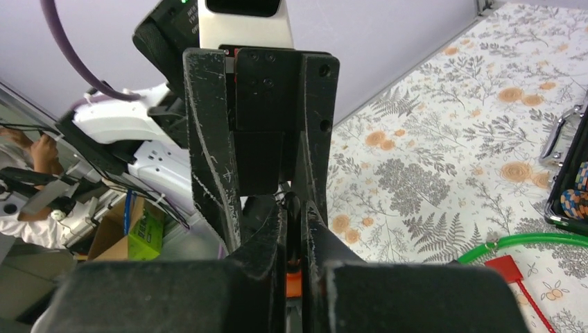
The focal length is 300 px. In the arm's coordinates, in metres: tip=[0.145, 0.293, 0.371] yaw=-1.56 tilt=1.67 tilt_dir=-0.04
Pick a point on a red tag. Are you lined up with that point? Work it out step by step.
Red tag: at (509, 267)
Going straight down, the gripper lands: below the picture
Error right in the picture ~ 0.111 m
Error up in the picture ~ 0.093 m
Picture right, in the arm's axes = (cos(yaw), sin(yaw)) = (cos(-1.56), sin(-1.56)) = (0.011, -1.000)
Picture up, in the arm's axes = (-sin(yaw), cos(yaw)) = (1.000, 0.011)
Move = error right * picture right + error up * picture up = 0.111 * (0.011, -1.000) + 0.093 * (1.000, 0.011) = (0.094, -0.110) m
Goal = tip + move = (0.145, 0.293) + (0.094, -0.110) = (0.239, 0.183) m
Distance to move = sqrt(0.094**2 + (-0.110)**2) = 0.145 m
Lined up (within 0.02 m)? 0.145 >= 0.02, so no
